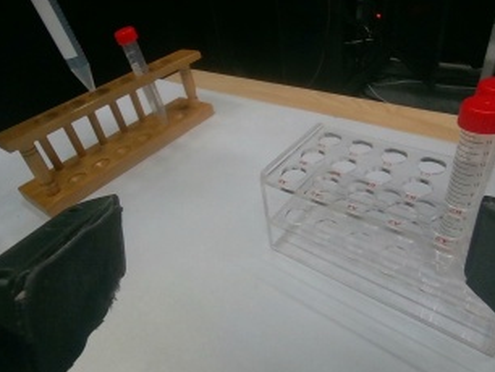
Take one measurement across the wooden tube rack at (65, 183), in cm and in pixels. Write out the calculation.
True size ≈ 21.7 cm
Edges: (32, 171), (195, 89)
Size in pixels = √((195 − 32)² + (171 − 89)²) = 182 px
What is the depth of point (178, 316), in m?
0.240
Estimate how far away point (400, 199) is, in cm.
20.2
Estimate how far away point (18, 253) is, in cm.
6.1
